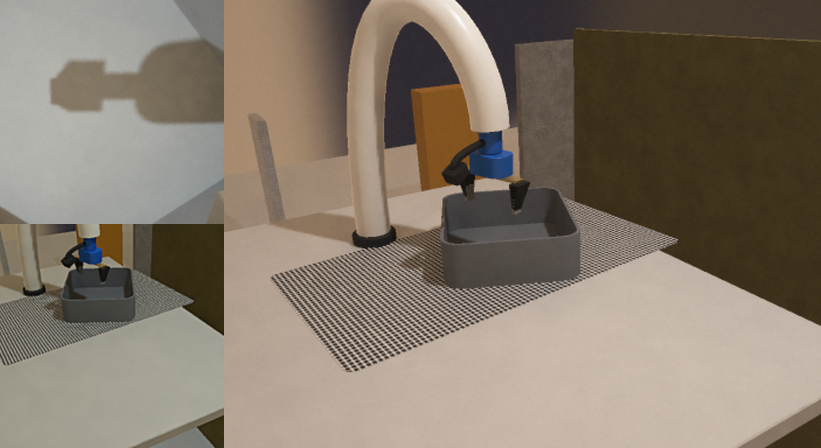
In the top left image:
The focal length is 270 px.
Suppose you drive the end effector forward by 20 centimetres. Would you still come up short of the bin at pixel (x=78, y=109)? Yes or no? no
